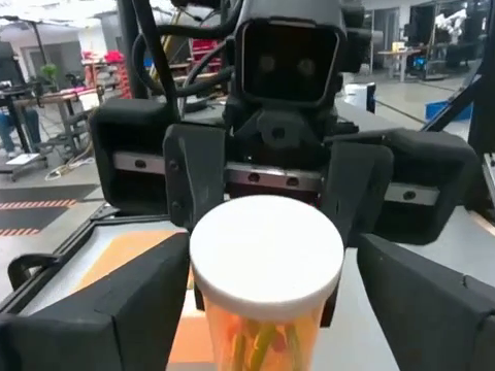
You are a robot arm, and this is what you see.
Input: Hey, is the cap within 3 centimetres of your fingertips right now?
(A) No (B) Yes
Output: B
